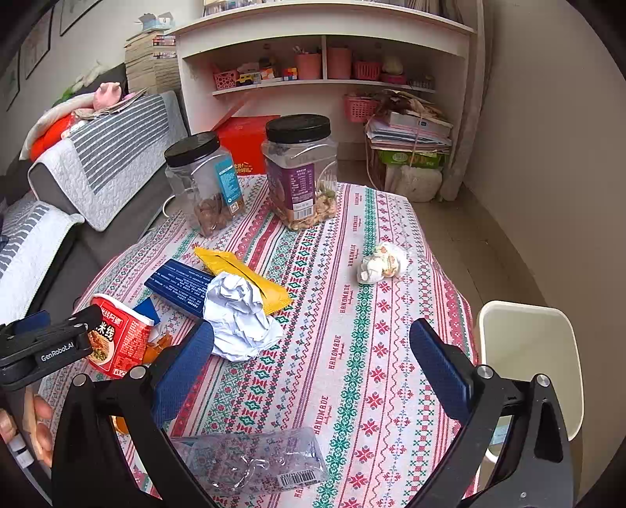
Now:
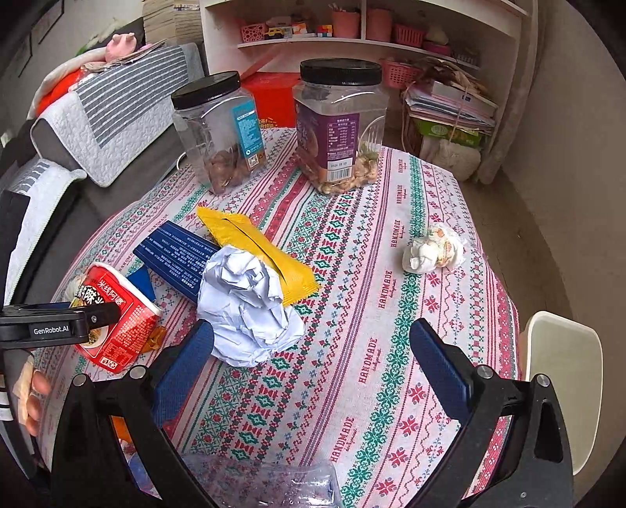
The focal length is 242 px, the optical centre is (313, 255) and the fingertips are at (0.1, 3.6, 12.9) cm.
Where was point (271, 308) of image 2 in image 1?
[256, 313]
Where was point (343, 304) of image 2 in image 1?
[312, 313]
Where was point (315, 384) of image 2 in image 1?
[295, 373]
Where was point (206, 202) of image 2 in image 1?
[198, 243]
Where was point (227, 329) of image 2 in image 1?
[226, 333]
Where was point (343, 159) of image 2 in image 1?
[305, 201]
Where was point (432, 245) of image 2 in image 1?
[377, 260]
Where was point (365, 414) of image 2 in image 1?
[336, 392]
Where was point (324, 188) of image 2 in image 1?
[293, 226]
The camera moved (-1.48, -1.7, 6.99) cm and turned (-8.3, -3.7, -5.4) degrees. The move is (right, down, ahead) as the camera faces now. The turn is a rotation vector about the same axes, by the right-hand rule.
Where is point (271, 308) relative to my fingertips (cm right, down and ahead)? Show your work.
In image 1: (256, 313)
Lens distortion: small
Without the rotation = (256, 313) rotated by (8.3, 3.7, 5.4) degrees = (270, 272)
Shift in y = 272 − 308 = -36 px
Pixels from centre = 272 − 255 = 17 px
Depth = (focal length × move down − pixels from centre × move ahead) ÷ shift = (242 × (-1.7) − 17 × 6.99) ÷ (-36) = (-411.4 − 118.83) ÷ (-36) = -530.23 ÷ (-36) = 14.7 cm
Right of the camera = (x − centre x) × depth ÷ focal length = (271 − 313) × 14.7 ÷ 242 = -2.6 cm
Down from the camera = (y − centre y) × depth ÷ focal length = (308 − 255) × 14.7 ÷ 242 = 3.2 cm
From the fingertips = (right, down, depth) − fingertips = (-2.6, 3.2, 14.7) − (0.1, 3.6, 12.9) = (-2.7, -0.4, 1.8) cm
Between the fingers? no
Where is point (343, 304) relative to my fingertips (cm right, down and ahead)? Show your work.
In image 1: (312, 313)
Lens distortion: small
Without the rotation = (312, 313) rotated by (8.3, 3.7, 5.4) degrees = (324, 277)
Shift in y = 277 − 304 = -27 px
Pixels from centre = 277 − 255 = 22 px
Depth = (focal length × move down − pixels from centre × move ahead) ÷ shift = (242 × (-1.7) − 22 × 6.99) ÷ (-27) = (-411.4 − 153.78) ÷ (-27) = -565.18 ÷ (-27) = 20.9 cm
Right of the camera ≈ 2.7 cm
Down from the camera ≈ 4.4 cm
From the fingertips = (right, down, depth) − fingertips = (2.7, 4.4, 20.9) − (0.1, 3.6, 12.9) = (2.6, 0.8, 8.0) cm
Between the fingers? no
